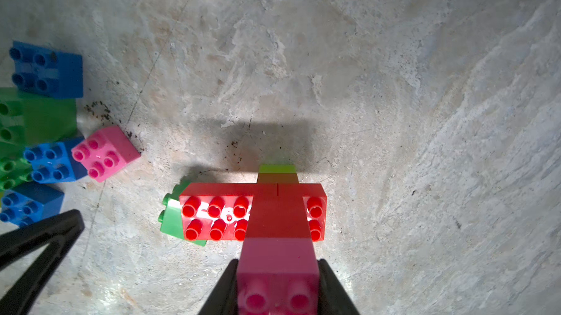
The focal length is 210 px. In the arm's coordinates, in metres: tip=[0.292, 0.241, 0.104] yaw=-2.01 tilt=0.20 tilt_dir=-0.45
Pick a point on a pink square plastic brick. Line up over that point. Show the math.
Pink square plastic brick: at (276, 289)
Spot straight below the gripper: (274, 270)
Gap right in the picture ≈ 0.001 m
Gap up in the picture ≈ 0.006 m (measured in the arm's xy plane; from this camera angle, the point appears below the landing spot)
Picture right, in the arm's axes = (cos(yaw), sin(yaw)) = (cos(-2.01), sin(-2.01)) = (-0.425, -0.905)
Picture up, in the arm's axes = (-sin(yaw), cos(yaw)) = (0.905, -0.425)
Move = gap right × picture right + gap up × picture up = 0.001 × (-0.425, -0.905) + 0.006 × (0.905, -0.425) = (0.005, -0.003) m
New position = tip + move = (0.292, 0.241) + (0.005, -0.003) = (0.297, 0.238) m
Distance to move = √(0.005² + (-0.003)²) = 0.006 m
Lined up to begin with (within 0.02 m)? 0.006 < 0.02, so yes
